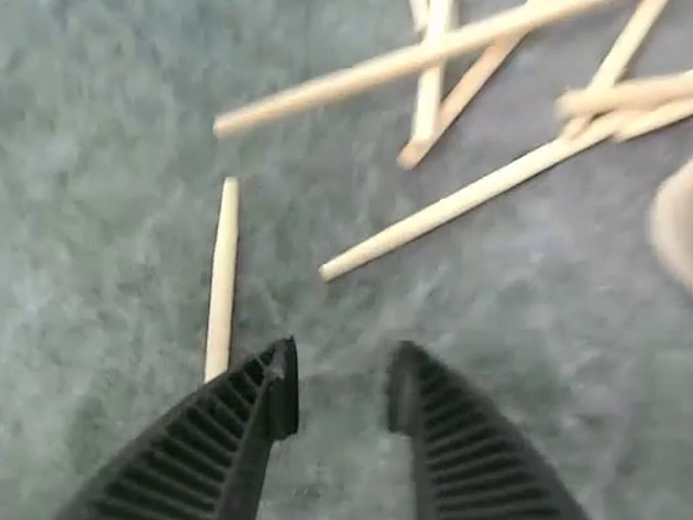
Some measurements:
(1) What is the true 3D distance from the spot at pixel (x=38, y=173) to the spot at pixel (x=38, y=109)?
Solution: approximately 2.1 cm
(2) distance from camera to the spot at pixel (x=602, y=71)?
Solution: approximately 17.9 cm
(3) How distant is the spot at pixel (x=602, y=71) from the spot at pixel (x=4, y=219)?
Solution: approximately 18.1 cm
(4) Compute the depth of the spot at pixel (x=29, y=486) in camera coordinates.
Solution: approximately 16.6 cm
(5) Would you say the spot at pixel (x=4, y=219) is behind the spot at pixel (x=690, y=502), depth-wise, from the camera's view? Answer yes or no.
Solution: yes
